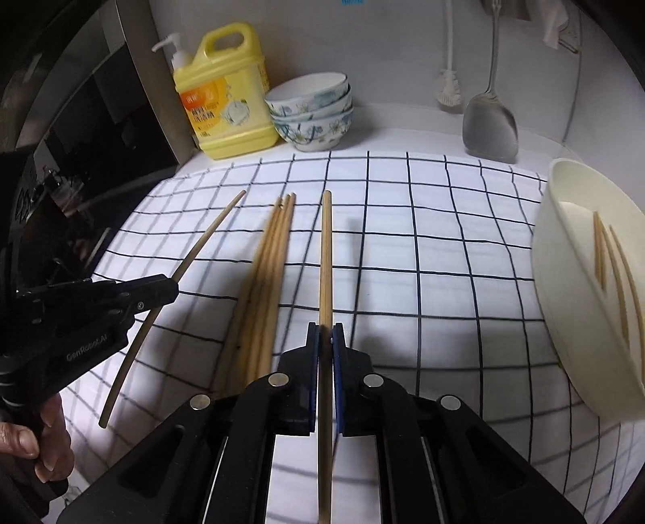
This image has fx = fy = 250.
Question: What's the camera depth reading for the surface at [259, 415]? (Unit: m)
Answer: approximately 0.060 m

Question: which of the surface at [370, 229] and the surface at [395, 78] does the camera see from farther away
Answer: the surface at [395, 78]

Question: How far would I have to move to get from the surface at [227, 227] to the surface at [495, 292] in a straight line? (Unit: m)
Answer: approximately 0.264 m

Question: Could you check if the surface at [140, 230] is closer to the camera than 0.5 m?
Answer: yes

Question: Determine whether the surface at [436, 348] or the surface at [227, 227] is closer to the camera.
Answer: the surface at [436, 348]

Question: camera to the surface at [495, 292] distance pls
(Unit: m)
Answer: approximately 0.166 m

Question: How long would a straight line from the surface at [370, 229] to the surface at [259, 415] be? (Unit: m)
Answer: approximately 0.188 m

